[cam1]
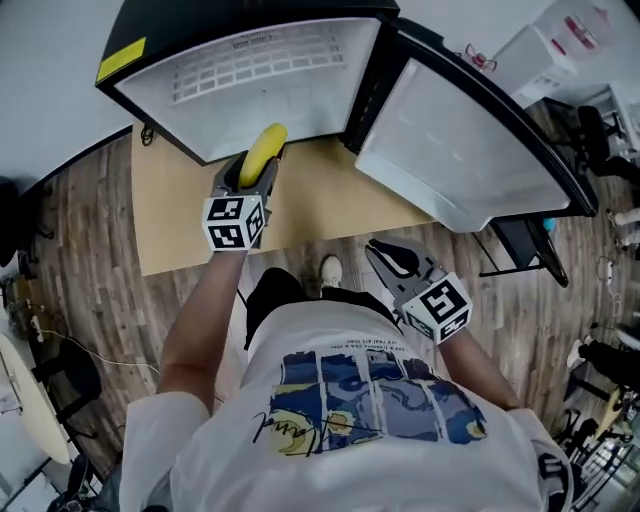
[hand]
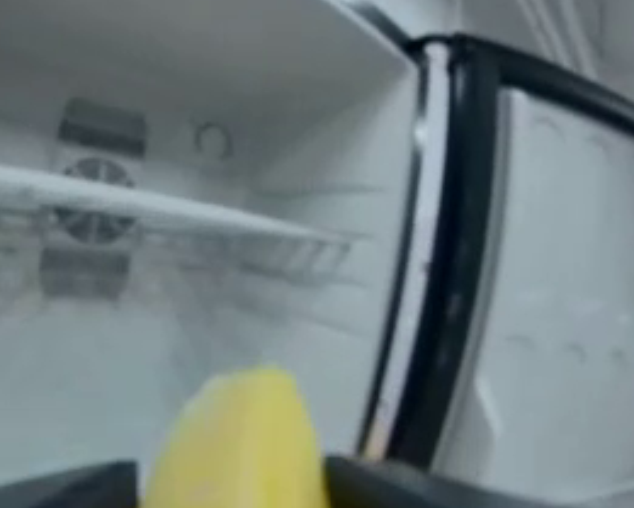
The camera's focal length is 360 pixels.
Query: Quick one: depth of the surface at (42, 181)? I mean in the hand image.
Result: 13.9 cm
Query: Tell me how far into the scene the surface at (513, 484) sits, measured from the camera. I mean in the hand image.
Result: 28.2 cm
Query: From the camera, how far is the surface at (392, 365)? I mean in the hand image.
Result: 28.5 cm
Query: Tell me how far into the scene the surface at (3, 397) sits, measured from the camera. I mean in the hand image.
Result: 23.8 cm
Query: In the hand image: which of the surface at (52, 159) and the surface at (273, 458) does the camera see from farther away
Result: The surface at (52, 159)
